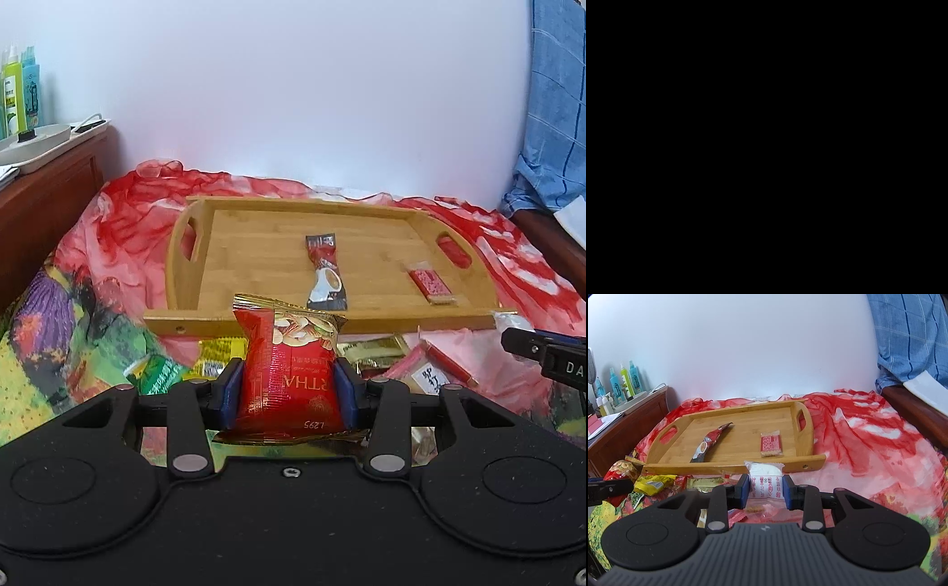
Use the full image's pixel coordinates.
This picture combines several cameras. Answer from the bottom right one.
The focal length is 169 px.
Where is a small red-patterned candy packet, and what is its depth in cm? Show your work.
Position in the image: (771, 444)
Edge pixels: (760, 444), (781, 442)
Apparent size = √((781 - 760)² + (444 - 442)²) = 21 px
True size ≈ 3.8 cm
Depth = focal length · true size / apparent size = 169 · 3.8 / 21 = 30.6 cm
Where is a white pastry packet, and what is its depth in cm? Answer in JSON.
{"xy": [766, 480], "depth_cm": 13.9}
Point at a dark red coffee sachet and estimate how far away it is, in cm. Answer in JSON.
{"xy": [709, 443], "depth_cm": 32.2}
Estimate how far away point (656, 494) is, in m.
0.247
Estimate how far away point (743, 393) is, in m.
0.715
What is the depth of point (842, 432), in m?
0.322
